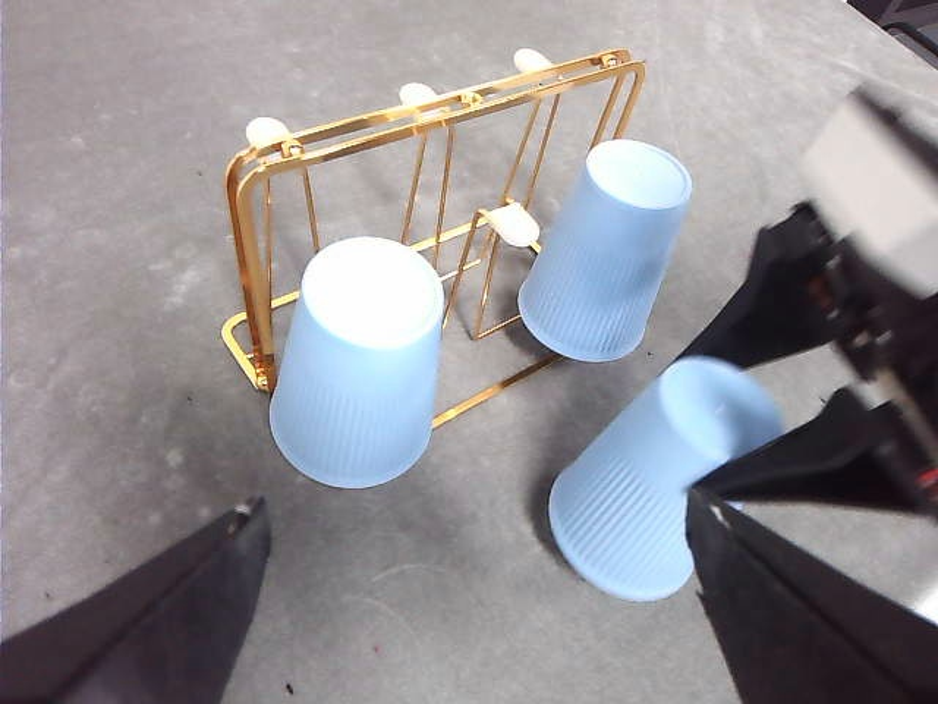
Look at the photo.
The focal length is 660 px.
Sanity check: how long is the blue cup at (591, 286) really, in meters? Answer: about 0.125 meters
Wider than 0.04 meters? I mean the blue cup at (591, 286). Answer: yes
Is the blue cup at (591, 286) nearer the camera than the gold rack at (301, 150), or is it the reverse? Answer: the gold rack
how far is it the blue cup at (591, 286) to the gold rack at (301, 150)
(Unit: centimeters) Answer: about 17.3 centimeters
